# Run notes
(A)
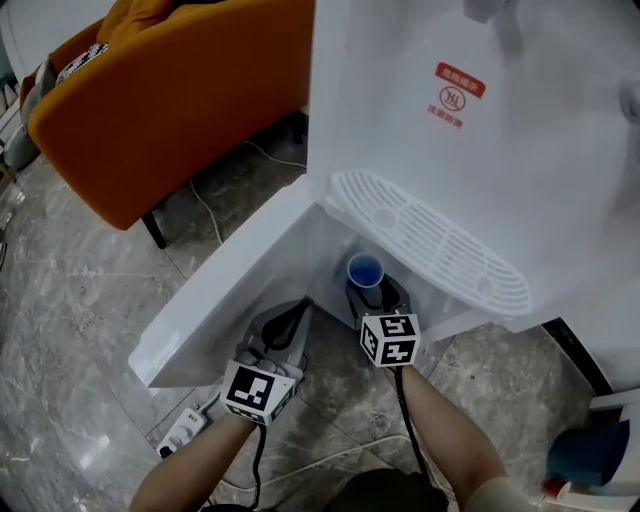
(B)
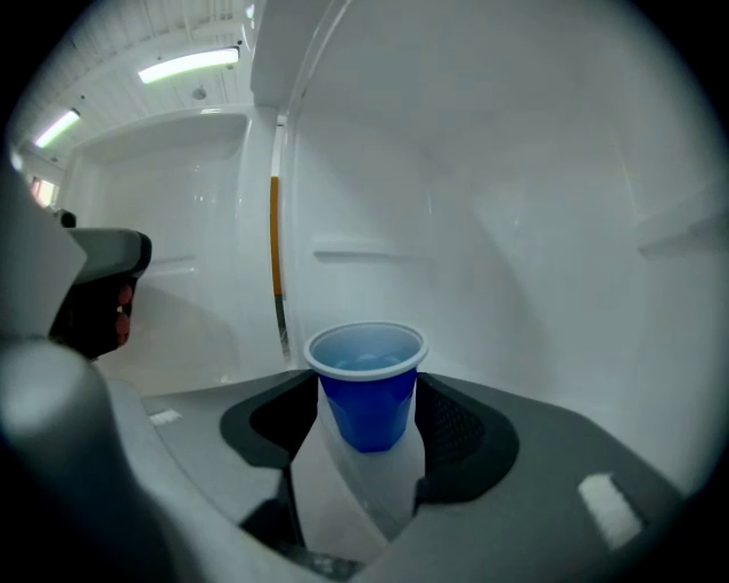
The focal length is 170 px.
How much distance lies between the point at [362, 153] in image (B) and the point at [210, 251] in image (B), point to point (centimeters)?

61.6

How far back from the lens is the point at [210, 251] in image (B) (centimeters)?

44.9

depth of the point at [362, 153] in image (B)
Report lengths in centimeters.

51.3

